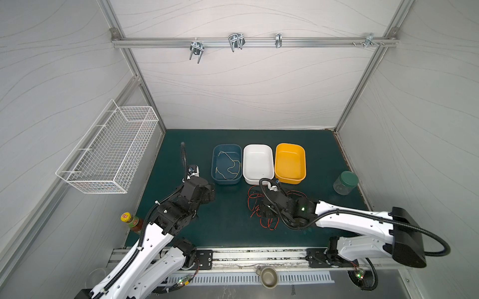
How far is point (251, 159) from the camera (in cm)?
108.2
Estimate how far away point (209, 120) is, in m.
1.20
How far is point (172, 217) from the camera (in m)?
0.48
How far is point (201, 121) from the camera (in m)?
1.21
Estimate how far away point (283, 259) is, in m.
0.77
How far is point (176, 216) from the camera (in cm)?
48.1
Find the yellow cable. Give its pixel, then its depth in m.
(233, 161), 1.066 m
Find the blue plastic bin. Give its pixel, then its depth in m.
(226, 162), 1.066 m
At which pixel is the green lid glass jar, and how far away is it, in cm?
(342, 185), 88.2 cm
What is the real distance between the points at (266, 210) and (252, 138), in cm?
67.9
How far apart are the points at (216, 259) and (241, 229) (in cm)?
15.7
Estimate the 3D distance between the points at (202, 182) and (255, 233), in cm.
41.8
